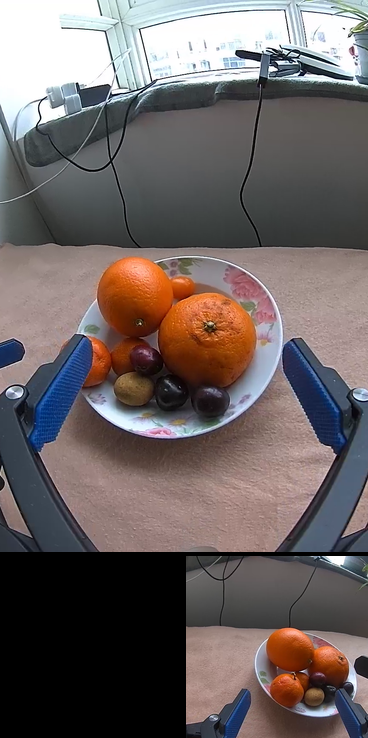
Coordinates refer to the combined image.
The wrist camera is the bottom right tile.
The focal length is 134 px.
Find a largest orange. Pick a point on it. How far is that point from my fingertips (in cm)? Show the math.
Where the fingertips would meet: at (292, 689), depth ≈ 13.1 cm
Largest orange: at (290, 649), depth ≈ 17.8 cm
Forward = object depth - fingertip depth = 17.8 - 13.1 = 4.7 cm
Right of the fingertips ≈ -0.3 cm
Down from the fingertips ≈ -4.1 cm
Distance = √(forward² + right² + down²) = √(4.7² + (-0.3)² + (-4.1)²) = 6.2 cm
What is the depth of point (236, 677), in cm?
19.8
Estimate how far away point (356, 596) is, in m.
0.471
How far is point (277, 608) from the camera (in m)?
0.424
